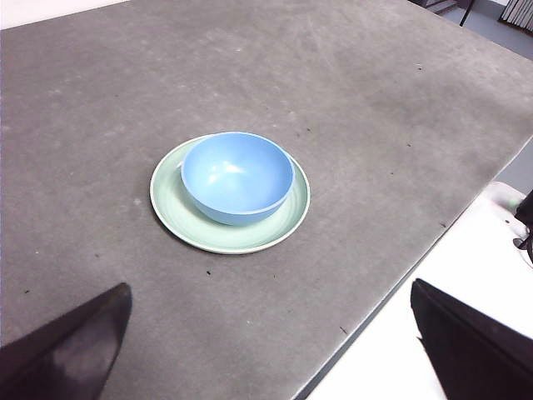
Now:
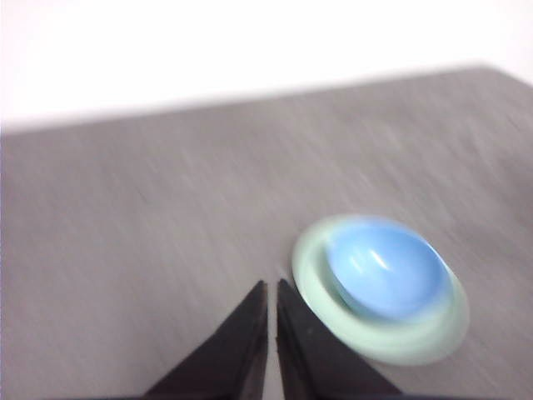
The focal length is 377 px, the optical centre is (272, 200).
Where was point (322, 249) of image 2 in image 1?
[178, 171]
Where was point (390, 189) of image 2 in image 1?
[239, 98]
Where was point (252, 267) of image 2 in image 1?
[104, 205]
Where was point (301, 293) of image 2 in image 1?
[163, 219]
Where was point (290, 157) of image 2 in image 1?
[127, 79]
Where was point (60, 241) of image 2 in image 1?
out of view
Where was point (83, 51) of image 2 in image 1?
out of view
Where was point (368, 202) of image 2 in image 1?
[219, 116]
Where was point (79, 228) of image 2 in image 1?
out of view
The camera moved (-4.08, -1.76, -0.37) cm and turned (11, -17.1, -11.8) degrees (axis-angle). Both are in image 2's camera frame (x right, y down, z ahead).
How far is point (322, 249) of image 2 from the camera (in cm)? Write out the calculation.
In image 1: (178, 171)
Lens distortion: small
With the camera's turn undone = (178, 171) rotated by (-11, 17.1, 11.8) degrees = (292, 237)
Shift in x = 292 - 322 = -30 px
Pixels from centre = 292 - 272 = 20 px
Depth = (focal length * move right - pixels from centre * move ahead) / shift = (377 * (-4.08) - 20 * (-0.37)) / (-30) = (-1538.16 - (-7.4)) / (-30) = -1530.76 / (-30) = 51.0 cm
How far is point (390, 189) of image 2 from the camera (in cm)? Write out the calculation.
In image 1: (239, 98)
Lens distortion: small
With the camera's turn undone = (239, 98) rotated by (-11, 17.1, 11.8) degrees = (366, 178)
Shift in x = 366 - 390 = -24 px
Pixels from centre = 366 - 272 = 94 px
Depth = (focal length * move right - pixels from centre * move ahead) / shift = (377 * (-4.08) - 94 * (-0.37)) / (-24) = (-1538.16 - (-34.78)) / (-24) = -1503.38 / (-24) = 62.6 cm
